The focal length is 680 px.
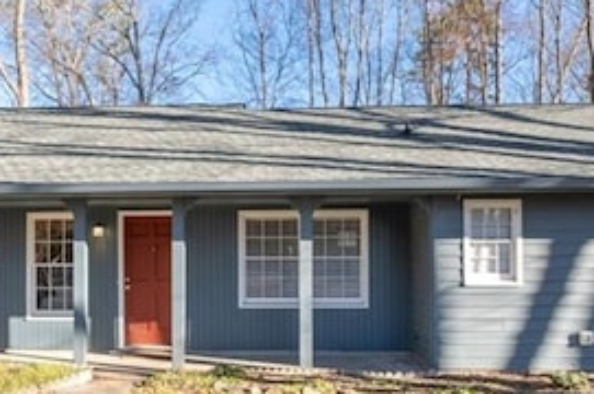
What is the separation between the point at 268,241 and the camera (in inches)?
424

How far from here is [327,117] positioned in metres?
13.1

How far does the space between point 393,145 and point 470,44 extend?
1256 centimetres

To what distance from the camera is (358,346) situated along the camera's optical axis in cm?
1053

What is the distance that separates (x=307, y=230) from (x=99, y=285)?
12.0 feet

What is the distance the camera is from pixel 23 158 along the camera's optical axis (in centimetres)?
1009

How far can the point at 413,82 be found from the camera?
23107 mm

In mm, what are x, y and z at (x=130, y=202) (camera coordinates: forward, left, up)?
(10350, 2572, -100)

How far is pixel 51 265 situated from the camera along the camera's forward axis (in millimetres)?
10585

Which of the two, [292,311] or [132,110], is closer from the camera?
[292,311]

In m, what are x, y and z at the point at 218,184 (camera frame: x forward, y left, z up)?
(8.91, 1.05, 0.14)

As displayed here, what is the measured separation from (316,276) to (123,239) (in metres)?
3.13

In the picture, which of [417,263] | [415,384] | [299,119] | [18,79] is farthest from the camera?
[18,79]

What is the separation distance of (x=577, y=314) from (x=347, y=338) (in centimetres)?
325

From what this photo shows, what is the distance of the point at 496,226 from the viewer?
950 centimetres

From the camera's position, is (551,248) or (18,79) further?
(18,79)

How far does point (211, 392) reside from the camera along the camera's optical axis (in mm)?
7541

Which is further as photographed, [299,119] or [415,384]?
[299,119]

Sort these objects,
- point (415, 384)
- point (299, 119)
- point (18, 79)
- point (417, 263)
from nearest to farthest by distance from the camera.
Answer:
point (415, 384) < point (417, 263) < point (299, 119) < point (18, 79)

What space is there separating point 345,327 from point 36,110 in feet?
25.0

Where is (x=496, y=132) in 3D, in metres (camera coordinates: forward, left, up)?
(11.53, -3.22, 1.02)

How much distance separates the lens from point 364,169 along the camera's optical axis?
9.52m

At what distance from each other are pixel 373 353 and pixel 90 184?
4.91 meters
